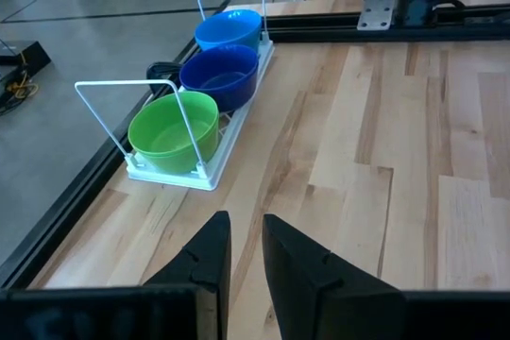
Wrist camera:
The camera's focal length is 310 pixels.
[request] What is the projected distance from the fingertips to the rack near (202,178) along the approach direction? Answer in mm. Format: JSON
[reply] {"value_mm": 261}
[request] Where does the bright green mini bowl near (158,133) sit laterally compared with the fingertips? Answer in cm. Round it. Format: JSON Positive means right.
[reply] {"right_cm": -10}
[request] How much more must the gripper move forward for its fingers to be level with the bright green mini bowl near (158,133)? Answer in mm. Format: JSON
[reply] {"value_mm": 350}
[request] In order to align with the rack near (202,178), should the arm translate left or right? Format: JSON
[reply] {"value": "left"}
